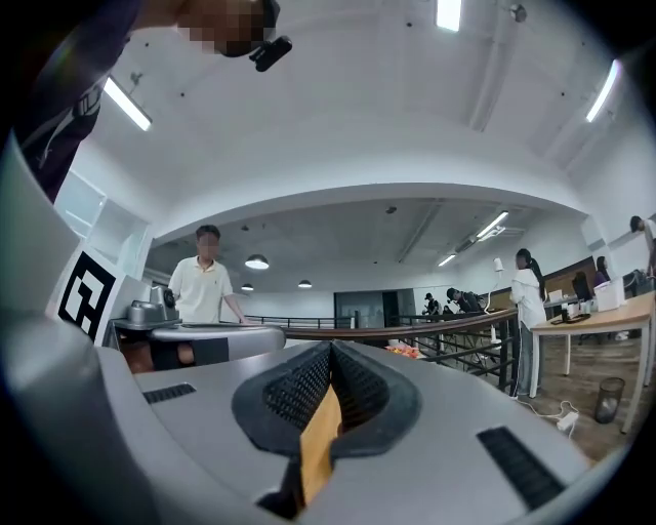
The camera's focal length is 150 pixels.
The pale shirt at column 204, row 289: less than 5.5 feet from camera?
Yep
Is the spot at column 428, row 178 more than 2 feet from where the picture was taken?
Yep
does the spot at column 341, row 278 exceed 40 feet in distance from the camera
Nope
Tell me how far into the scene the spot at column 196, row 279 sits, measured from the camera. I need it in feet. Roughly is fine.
4 feet
